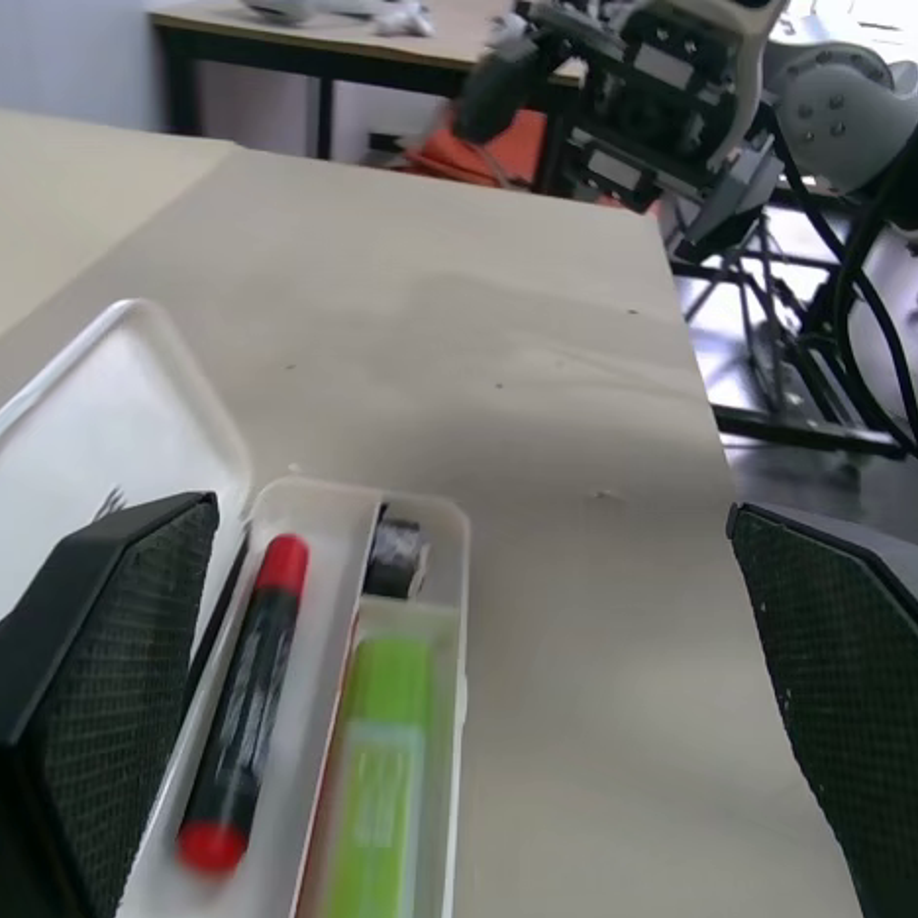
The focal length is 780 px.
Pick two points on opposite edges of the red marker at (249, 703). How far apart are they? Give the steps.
Real span ≈ 1.6 cm
Opposite edges: (222, 696), (275, 711)
Apparent span = sqrt((275 - 222)^2 + (711 - 696)^2) = 55 px
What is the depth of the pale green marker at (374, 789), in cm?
22.4
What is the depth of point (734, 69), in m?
0.252
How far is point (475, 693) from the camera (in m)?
0.254
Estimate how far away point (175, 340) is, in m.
0.274
